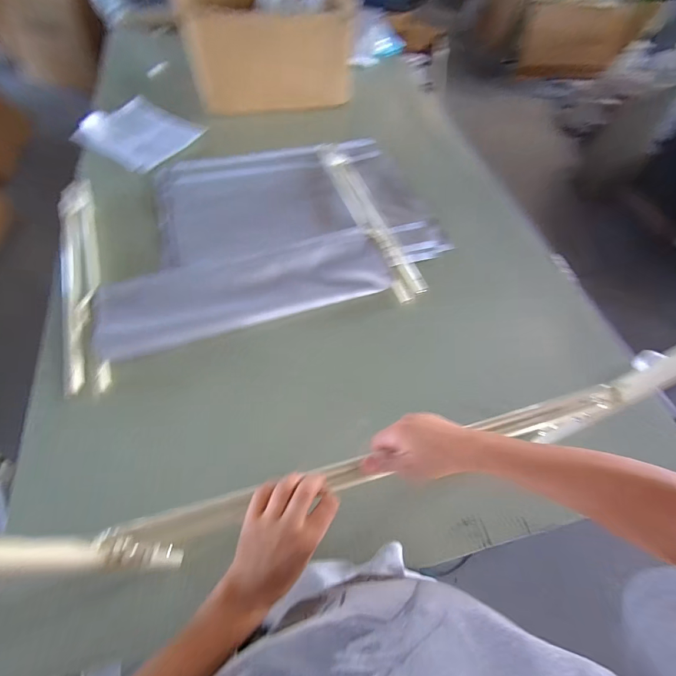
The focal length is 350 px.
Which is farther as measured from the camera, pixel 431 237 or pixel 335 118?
pixel 335 118

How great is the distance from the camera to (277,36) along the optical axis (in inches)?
44.65

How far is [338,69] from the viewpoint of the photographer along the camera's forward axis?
120.9 centimetres

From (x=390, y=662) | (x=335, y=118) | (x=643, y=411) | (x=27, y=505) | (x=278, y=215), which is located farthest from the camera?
(x=335, y=118)

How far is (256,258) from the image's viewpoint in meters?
0.83

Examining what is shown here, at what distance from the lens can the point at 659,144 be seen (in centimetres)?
199.1

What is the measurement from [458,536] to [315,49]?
4.758 ft

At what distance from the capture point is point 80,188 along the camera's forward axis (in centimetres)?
91.6

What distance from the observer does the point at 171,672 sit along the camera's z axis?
0.28 meters

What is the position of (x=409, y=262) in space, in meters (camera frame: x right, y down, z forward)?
(0.170, -0.179, 0.831)

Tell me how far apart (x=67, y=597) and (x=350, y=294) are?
718 millimetres

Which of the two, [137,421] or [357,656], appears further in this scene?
[137,421]

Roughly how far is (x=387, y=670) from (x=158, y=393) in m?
0.64

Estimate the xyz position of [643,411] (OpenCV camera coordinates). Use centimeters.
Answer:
(63.3, 15.2, 72.4)

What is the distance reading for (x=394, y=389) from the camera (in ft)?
2.81

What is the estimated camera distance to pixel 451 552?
56.8 centimetres

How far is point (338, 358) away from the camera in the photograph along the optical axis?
2.838 ft

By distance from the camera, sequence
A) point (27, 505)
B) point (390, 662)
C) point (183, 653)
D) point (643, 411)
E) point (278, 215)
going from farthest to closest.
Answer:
point (278, 215)
point (643, 411)
point (27, 505)
point (183, 653)
point (390, 662)

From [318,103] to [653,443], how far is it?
141.3 centimetres

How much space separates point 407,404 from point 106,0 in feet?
7.19

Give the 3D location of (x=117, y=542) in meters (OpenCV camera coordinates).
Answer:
(-0.224, 0.208, 0.355)

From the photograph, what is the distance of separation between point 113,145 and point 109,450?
904 mm

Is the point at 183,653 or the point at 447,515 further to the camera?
the point at 447,515
